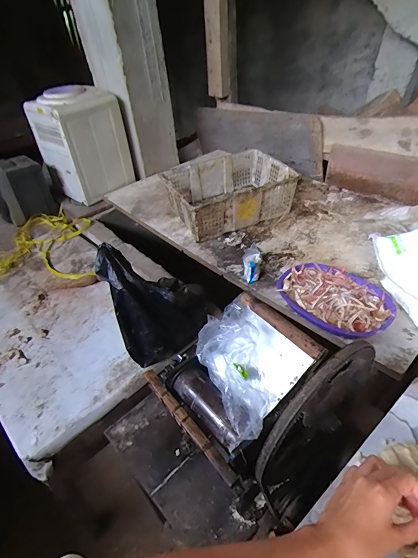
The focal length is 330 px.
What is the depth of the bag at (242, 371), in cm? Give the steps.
Edges: (208, 318), (262, 426)
Actual size ≈ 19.4 cm
Apparent size = √((262 − 208)² + (426 − 318)²) = 121 px
Distance = focal length × actual size ÷ apparent size = 330 × 19.4 ÷ 121 = 52.9 cm
